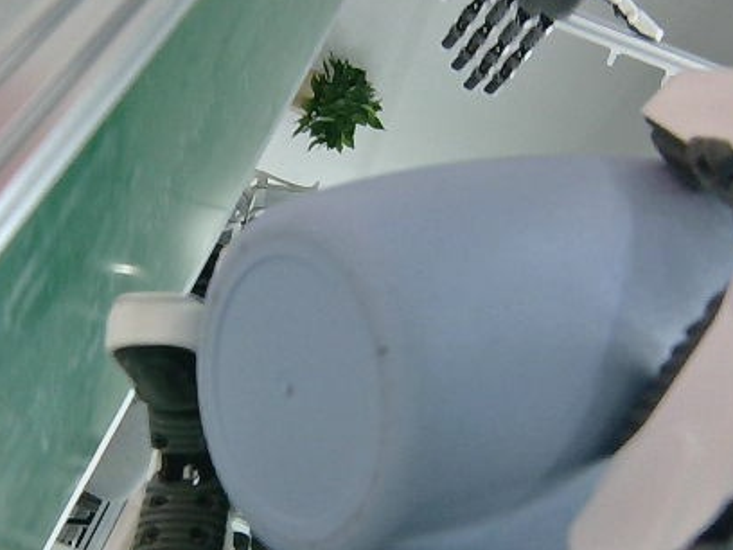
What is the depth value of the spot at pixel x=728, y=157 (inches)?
Maybe 4.2 inches.

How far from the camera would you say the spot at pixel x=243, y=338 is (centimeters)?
Around 11.7 centimeters.

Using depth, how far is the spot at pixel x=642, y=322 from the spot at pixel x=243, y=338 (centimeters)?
I'd say 5.3 centimeters.

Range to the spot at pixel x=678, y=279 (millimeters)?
Its depth is about 112 millimeters.

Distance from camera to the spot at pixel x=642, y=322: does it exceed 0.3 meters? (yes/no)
no

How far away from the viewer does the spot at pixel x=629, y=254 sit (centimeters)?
It's roughly 11.1 centimeters from the lens.

